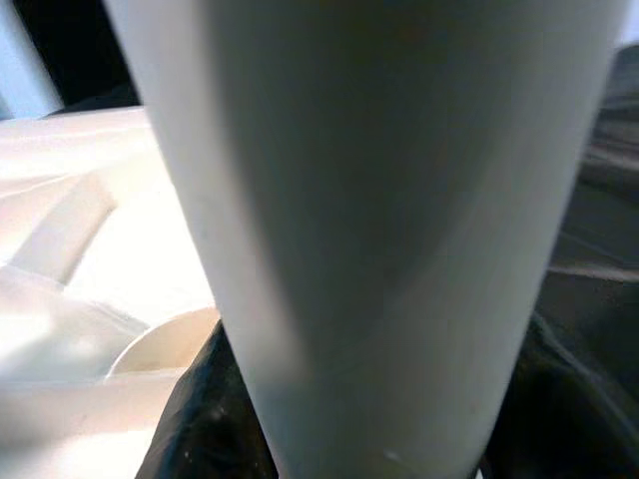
- viewer distance to the spot at pixel (102, 223): 22 cm.
- the spot at pixel (278, 442) z distance from camera: 6 cm.
- the spot at pixel (110, 192) distance to camera: 25 cm.
- the spot at pixel (74, 188) minus the spot at pixel (236, 62) depth: 21 cm.
- the spot at pixel (568, 95) distance to camera: 6 cm.
- the spot at pixel (102, 223) to the spot at pixel (568, 95) dist: 23 cm.
- the spot at pixel (87, 318) depth value: 16 cm.
